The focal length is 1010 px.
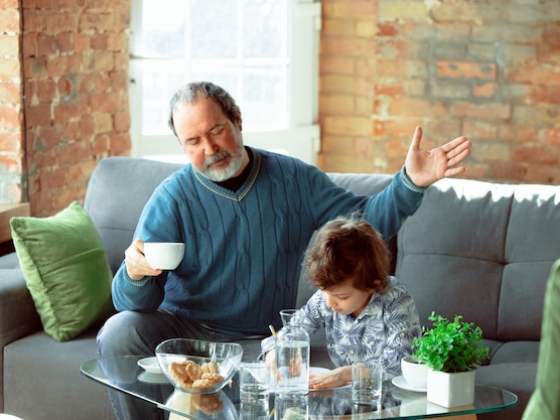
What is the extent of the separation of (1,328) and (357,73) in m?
2.35

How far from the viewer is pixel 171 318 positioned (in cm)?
285

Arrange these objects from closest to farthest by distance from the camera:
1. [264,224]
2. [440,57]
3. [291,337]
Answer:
[291,337], [264,224], [440,57]

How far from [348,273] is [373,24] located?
8.46ft

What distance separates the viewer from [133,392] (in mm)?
2231

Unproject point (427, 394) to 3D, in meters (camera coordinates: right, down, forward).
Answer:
(0.31, 0.39, 2.12)

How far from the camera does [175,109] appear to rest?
9.34ft

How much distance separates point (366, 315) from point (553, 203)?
2.90ft

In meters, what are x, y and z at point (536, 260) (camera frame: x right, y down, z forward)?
(0.77, 0.15, 3.01)

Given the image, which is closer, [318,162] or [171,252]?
[171,252]

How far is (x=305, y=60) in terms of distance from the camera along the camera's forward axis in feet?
15.8

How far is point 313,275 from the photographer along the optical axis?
7.72 feet

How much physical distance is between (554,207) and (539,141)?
148cm

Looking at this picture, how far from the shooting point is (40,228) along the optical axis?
10.2 ft

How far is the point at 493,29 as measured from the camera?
4462mm

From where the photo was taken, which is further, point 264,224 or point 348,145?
point 348,145

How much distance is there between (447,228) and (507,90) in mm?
1550

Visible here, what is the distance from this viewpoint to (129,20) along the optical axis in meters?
4.30

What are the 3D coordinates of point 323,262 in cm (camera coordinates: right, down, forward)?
(10, 12, 234)

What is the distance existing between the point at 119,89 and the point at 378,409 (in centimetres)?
254

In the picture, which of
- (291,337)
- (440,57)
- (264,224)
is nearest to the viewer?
(291,337)

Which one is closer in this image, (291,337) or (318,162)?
(291,337)

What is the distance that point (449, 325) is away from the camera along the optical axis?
2.08 metres
